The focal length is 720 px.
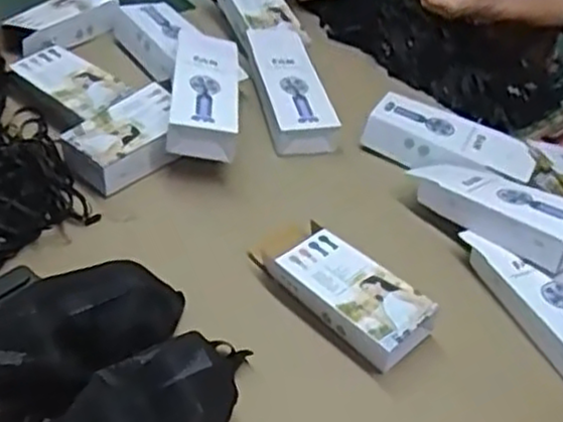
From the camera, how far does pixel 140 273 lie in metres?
0.84

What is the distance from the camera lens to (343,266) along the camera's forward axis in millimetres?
902

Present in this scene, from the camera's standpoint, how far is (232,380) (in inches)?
31.11

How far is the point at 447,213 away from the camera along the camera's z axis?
100.3cm

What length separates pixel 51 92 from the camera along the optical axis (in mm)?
1049

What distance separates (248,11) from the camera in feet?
4.13

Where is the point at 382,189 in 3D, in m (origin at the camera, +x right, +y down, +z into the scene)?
(0.143, -0.026, 1.082)

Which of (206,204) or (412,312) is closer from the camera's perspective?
(412,312)

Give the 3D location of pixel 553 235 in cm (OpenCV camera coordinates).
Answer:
(32.6, 3.4, 90.8)

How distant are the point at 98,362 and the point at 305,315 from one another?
10.51 inches

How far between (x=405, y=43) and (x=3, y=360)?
2.877 ft

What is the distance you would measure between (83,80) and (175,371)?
0.51 meters

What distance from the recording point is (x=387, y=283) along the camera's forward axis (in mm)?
880

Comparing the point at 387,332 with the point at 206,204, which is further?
the point at 206,204

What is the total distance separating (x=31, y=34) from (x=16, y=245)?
38.9 centimetres

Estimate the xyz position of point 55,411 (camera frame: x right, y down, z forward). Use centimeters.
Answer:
(-24.4, 21.5, 74.3)

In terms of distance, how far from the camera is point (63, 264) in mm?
919

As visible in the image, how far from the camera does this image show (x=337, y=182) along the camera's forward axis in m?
1.10

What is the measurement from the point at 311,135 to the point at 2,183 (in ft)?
1.48

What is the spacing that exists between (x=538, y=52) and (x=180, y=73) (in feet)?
2.45
